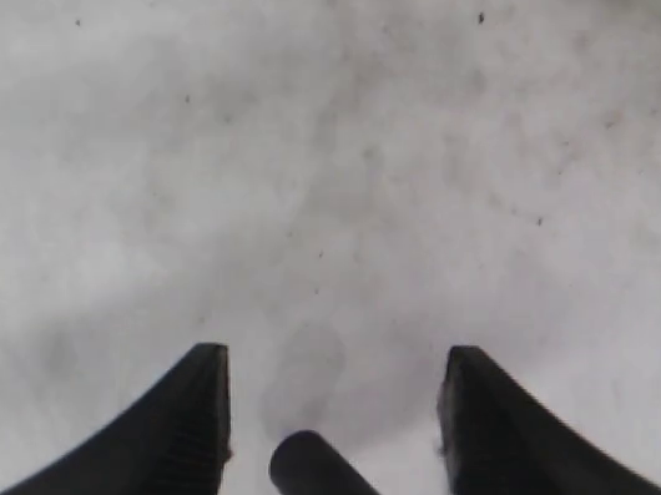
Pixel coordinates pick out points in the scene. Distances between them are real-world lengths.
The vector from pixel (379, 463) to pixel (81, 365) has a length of 8.9 centimeters.
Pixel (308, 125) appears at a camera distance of 17.5 centimeters.
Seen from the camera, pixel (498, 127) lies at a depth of 19.0 centimeters.
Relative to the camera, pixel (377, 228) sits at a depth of 18.1 centimeters.
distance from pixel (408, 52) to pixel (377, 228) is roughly 5.3 centimeters
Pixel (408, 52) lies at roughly 18.2 centimeters from the camera.
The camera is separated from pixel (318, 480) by 15.7 centimeters.
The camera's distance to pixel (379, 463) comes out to 18.5 centimeters.
